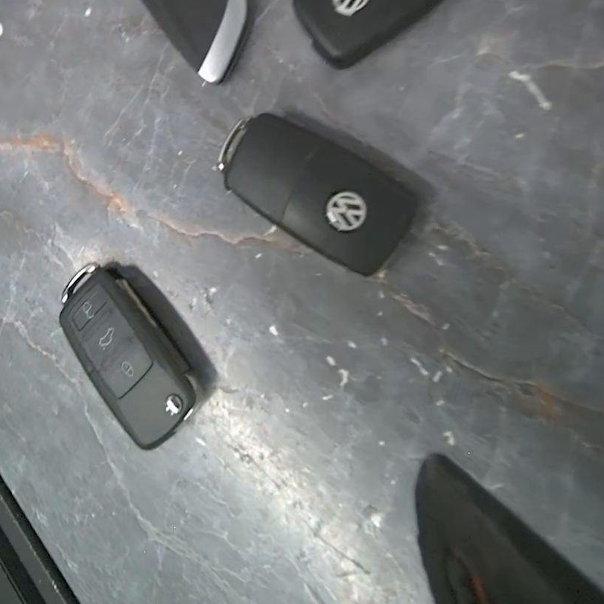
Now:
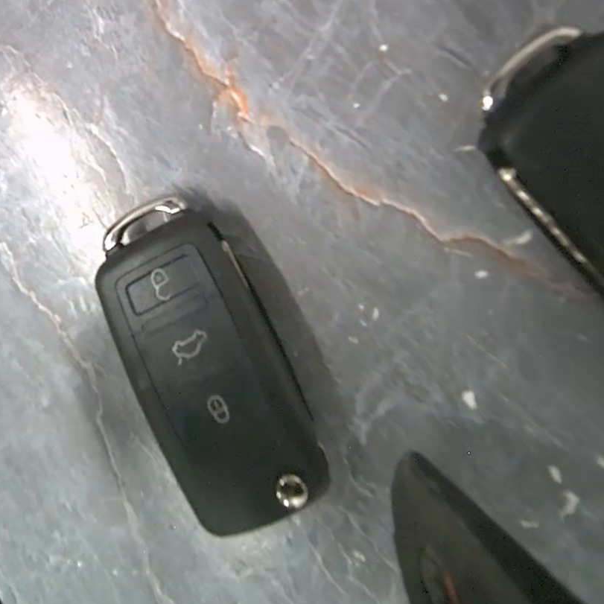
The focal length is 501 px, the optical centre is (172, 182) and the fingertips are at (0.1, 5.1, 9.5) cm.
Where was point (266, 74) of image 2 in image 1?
[129, 184]
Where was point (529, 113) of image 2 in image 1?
[236, 164]
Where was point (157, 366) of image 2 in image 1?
[94, 356]
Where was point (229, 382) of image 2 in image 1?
[126, 349]
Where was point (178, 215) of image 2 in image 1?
[94, 271]
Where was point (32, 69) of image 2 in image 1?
[17, 220]
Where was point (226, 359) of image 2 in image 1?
[125, 339]
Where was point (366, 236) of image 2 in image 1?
[197, 254]
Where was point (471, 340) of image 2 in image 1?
[263, 295]
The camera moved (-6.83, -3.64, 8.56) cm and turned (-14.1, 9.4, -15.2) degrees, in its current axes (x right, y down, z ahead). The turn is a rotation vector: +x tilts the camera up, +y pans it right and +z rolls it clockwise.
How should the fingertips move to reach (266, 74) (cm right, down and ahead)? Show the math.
Same point in image 1: (129, 184)
Lens distortion: small
With the camera's turn undone = (129, 184) rotated by (14.1, -9.4, 15.2) degrees = (60, 34)
Shift in x = 60 − 266 = -206 px
Pixels from centre = 60 − 172 = -112 px
Depth = (focal length × move right − pixels from centre × move ahead) / shift = (501 × (-6.83) − (-112) × 8.56) / (-206) = (-3421.83 − (-958.72)) / (-206) = -2463.11 / (-206) = 12.0 cm
Right of the camera ≈ 2.2 cm
Down from the camera ≈ -2.4 cm
Offset = (right, down, depth) − fingertips = (2.2, -2.4, 12.0) − (0.1, 5.1, 9.5) = (2.1, -7.5, 2.5) cm
Would the fingertips close on that exact spot? no
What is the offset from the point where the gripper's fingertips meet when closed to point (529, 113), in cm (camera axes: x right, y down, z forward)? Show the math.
Same point in image 1: (236, 164)
Lens distortion: small
With the camera's turn undone = (236, 164) rotated by (14.1, -9.4, 15.2) degrees = (174, 46)
Shift in x = 174 − 529 = -355 px
Pixels from centre = 174 − 172 = 2 px
Depth = (focal length × move right − pixels from centre × move ahead) / shift = (501 × (-6.83) − 2 × 8.56) / (-355) = (-3421.83 − 17.12) / (-355) = -3438.95 / (-355) = 9.7 cm
Right of the camera = (x − centre x) × depth / focal length = (529 − 172) × 9.7 / 501 = 6.9 cm
Down from the camera = (y − centre y) × depth / focal length = (113 − 182) × 9.7 / 501 = -1.3 cm
Offset = (right, down, depth) − fingertips = (6.9, -1.3, 9.7) − (0.1, 5.1, 9.5) = (6.8, -6.4, 0.2) cm
Would the fingertips close on that exact spot? no
